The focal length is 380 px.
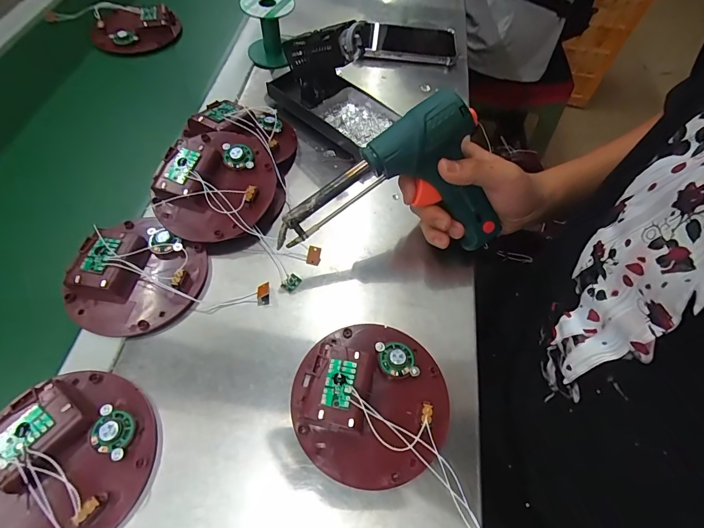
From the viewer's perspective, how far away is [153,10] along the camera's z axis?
0.543 m

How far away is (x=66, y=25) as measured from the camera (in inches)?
22.26

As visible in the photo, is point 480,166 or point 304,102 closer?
point 480,166

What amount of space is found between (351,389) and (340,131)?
0.990 ft

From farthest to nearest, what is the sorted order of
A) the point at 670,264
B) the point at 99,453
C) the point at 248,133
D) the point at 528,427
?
the point at 248,133 > the point at 528,427 > the point at 99,453 > the point at 670,264

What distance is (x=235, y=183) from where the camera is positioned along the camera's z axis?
362mm

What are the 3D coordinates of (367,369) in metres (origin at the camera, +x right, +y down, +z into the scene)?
(0.012, 0.082, 0.295)

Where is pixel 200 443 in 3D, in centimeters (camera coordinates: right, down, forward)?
(-11.3, 13.4, 28.2)

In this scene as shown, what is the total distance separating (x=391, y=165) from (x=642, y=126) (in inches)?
10.87

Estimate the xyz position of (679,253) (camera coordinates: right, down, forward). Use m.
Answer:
(0.169, -0.006, 0.194)

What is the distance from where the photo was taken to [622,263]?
22.9 centimetres

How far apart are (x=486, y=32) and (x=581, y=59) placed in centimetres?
101.6

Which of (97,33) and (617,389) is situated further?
(97,33)

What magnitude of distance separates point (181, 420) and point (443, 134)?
300mm

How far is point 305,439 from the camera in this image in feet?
0.924

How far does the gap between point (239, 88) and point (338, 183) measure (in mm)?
326

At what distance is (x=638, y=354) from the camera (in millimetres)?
217

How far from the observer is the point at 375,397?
0.303 metres

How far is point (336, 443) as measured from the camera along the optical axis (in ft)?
0.925

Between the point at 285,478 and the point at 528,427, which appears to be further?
the point at 528,427

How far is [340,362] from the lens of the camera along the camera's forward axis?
11.60 inches

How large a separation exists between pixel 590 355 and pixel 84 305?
398 millimetres

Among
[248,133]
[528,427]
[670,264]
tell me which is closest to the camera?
[670,264]
